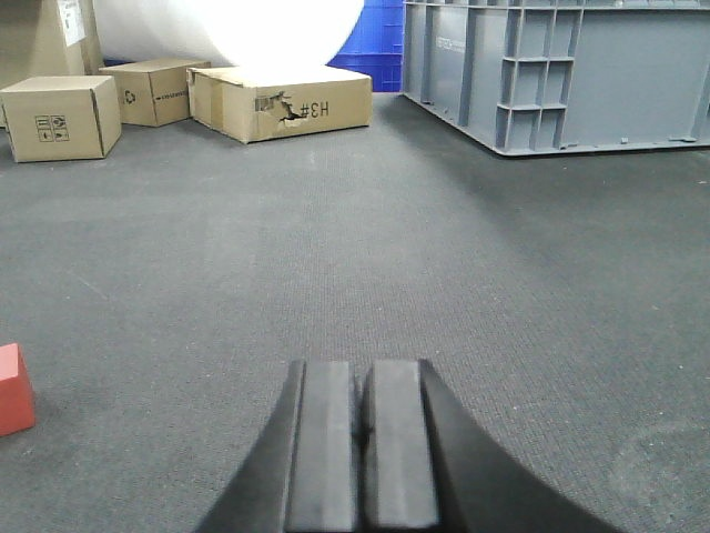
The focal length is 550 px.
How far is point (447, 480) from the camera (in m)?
0.071
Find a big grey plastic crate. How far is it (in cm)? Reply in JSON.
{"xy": [560, 72], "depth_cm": 73.6}
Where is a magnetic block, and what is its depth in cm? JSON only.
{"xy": [12, 388], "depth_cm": 29.3}
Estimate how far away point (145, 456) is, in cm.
28.9
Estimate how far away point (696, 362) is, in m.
0.360
